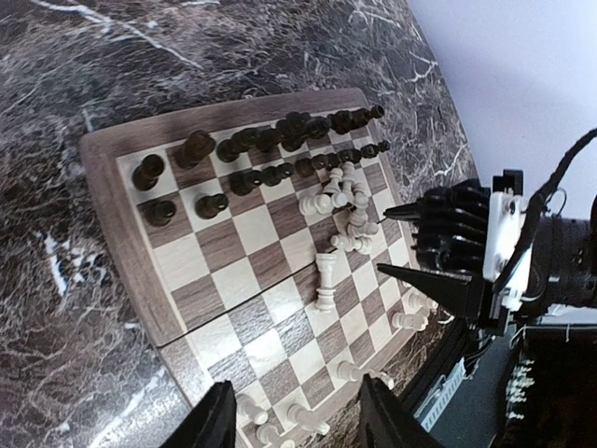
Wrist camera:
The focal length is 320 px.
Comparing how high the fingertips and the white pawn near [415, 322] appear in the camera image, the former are lower.
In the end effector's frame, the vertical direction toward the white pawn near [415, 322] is down.
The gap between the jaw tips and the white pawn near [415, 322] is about 249 mm.
